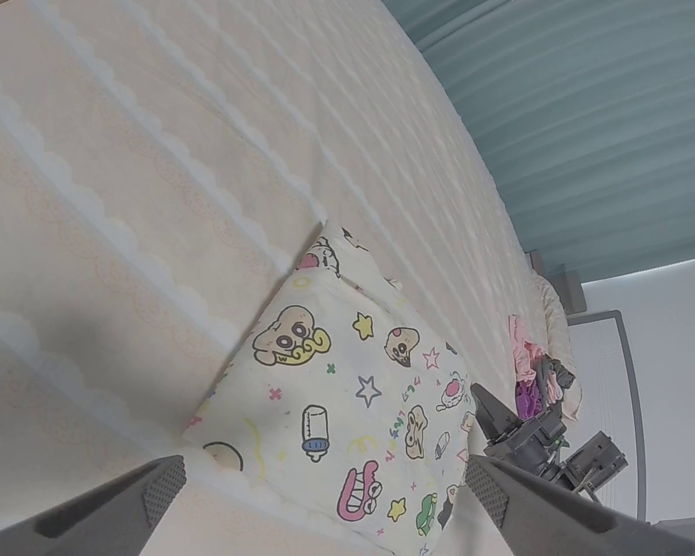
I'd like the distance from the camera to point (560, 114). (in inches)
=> about 47.3 inches
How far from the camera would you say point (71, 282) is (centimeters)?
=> about 11.7 centimeters
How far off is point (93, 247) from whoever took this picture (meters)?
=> about 0.131 meters
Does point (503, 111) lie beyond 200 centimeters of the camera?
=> nope
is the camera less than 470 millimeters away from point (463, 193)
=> nope
